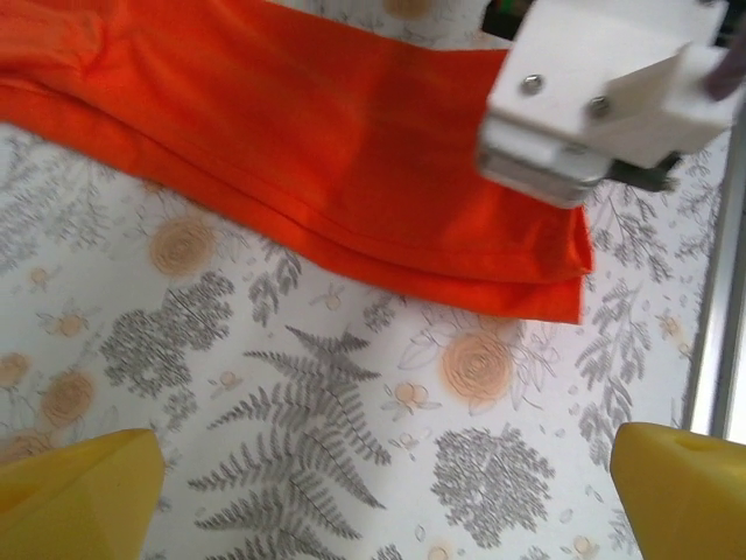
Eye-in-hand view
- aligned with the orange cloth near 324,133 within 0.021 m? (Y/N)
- N.
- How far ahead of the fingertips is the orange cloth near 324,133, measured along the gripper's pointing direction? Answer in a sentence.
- The orange cloth near 324,133 lies ahead of the gripper tips, along the gripper axis, by 0.24 m.
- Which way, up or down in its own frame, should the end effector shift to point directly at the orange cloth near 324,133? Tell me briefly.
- Shift up.
